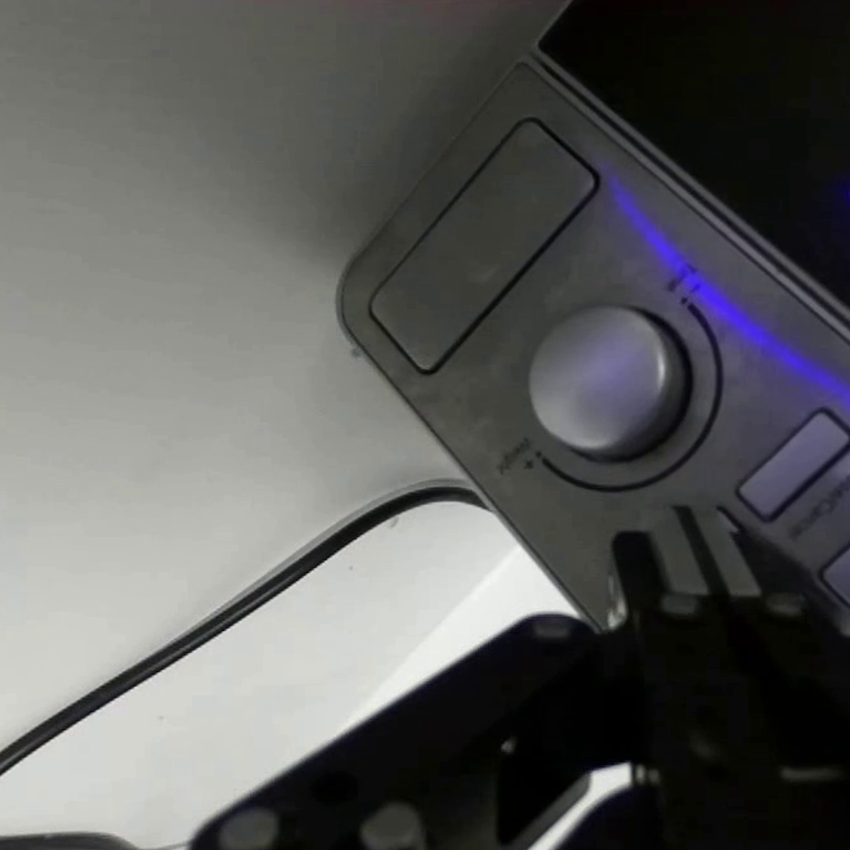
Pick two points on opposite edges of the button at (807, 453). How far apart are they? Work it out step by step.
Physical size ≈ 2.3 cm
Endpoints: (750, 509), (838, 423)
Size in the image = √((838 - 750)² + (509 - 423)²) = 123 px
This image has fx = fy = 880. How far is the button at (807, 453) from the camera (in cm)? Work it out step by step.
Distance from the camera = focal length × physical size / size in the image = 880 × 2.3 / 123 = 16.5 cm
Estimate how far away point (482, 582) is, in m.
0.523
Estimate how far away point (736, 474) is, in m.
0.172
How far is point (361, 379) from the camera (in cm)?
28.1
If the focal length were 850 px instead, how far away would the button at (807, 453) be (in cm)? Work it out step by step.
Distance from the camera = focal length × physical size / size in the image = 850 × 2.3 / 123 = 15.9 cm
